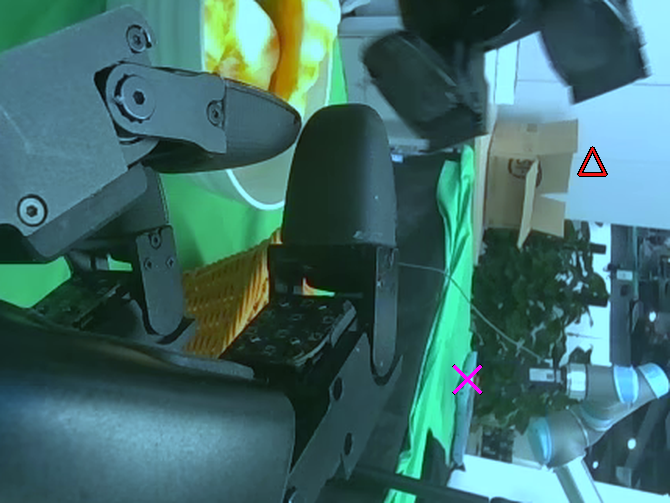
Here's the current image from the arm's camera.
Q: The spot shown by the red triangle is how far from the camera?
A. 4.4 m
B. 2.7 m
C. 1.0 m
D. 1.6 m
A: B. 2.7 m
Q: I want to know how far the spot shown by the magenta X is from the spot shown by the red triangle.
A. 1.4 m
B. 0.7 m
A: A. 1.4 m
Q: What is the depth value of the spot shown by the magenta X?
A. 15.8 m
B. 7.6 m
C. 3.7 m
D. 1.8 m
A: D. 1.8 m
